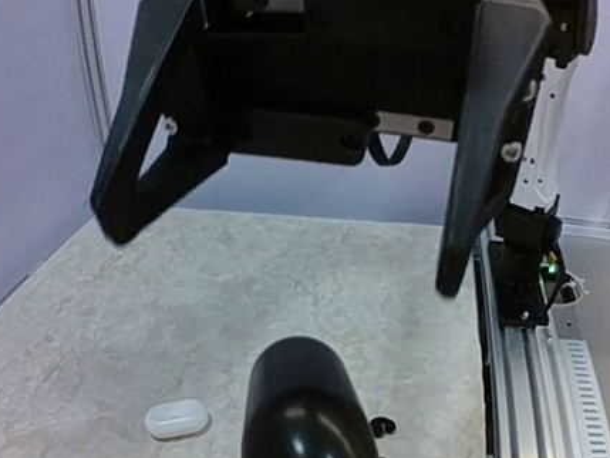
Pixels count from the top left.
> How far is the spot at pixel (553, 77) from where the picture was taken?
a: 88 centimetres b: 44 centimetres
b
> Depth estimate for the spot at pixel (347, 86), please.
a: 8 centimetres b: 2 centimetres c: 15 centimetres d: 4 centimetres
c
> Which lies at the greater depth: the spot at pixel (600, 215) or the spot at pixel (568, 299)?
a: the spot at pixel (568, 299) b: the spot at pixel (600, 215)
b
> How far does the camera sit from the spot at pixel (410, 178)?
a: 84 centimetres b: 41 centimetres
a
